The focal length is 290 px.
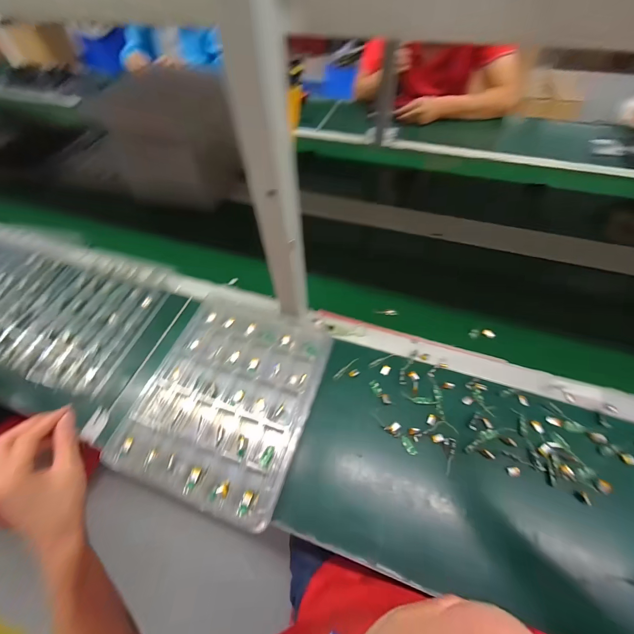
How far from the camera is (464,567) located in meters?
0.40

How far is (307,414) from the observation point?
17.52 inches

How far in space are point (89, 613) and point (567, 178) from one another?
4.618 feet

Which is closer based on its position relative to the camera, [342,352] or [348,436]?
[348,436]

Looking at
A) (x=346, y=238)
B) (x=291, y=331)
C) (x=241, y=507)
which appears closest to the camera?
(x=241, y=507)

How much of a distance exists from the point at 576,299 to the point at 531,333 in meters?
0.12

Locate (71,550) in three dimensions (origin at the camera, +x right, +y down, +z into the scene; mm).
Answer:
(-234, 222, 275)

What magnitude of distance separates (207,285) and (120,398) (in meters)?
0.26

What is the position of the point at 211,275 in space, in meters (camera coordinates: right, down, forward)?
(-0.305, -0.119, 0.834)

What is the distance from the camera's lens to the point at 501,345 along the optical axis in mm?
726

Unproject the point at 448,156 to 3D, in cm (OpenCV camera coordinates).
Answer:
(43.3, -52.9, 95.3)

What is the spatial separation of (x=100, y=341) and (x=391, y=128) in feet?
3.18

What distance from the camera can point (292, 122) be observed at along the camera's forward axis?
0.29m

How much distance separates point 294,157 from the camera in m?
0.33

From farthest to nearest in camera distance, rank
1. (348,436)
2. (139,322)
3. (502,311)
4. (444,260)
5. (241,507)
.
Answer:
1. (444,260)
2. (502,311)
3. (139,322)
4. (348,436)
5. (241,507)

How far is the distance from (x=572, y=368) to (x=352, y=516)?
52.4cm

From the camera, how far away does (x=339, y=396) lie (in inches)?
18.63

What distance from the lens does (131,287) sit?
618 mm

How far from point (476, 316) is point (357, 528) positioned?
63.2cm

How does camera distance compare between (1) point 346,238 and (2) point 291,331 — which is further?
(1) point 346,238

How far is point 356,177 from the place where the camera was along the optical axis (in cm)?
93.6

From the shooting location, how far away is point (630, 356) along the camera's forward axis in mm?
496

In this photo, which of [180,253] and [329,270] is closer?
[180,253]
